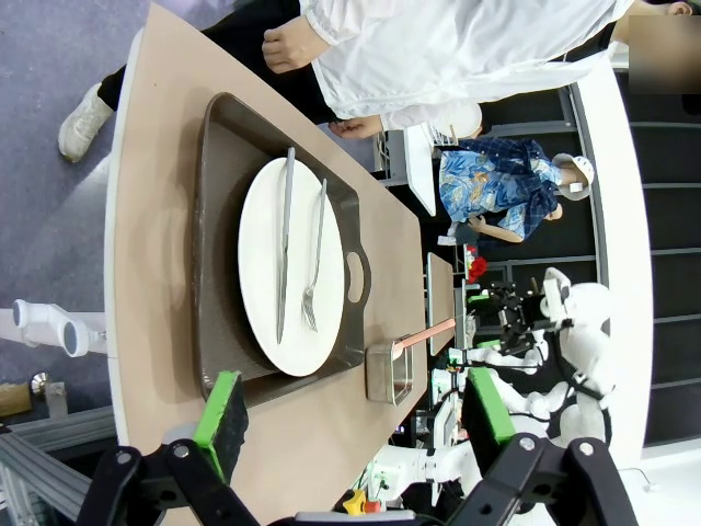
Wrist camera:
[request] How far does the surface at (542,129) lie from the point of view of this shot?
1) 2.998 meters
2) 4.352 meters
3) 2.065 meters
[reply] 2)
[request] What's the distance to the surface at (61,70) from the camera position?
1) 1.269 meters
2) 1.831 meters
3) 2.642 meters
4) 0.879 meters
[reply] 4)
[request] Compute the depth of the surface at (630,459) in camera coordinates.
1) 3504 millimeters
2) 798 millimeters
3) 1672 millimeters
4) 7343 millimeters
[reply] 1)
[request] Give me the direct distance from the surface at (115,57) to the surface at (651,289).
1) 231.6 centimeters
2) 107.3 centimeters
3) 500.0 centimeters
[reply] 3)
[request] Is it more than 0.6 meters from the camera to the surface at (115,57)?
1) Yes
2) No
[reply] 1)
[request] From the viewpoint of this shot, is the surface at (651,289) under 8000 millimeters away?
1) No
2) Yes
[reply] 2)
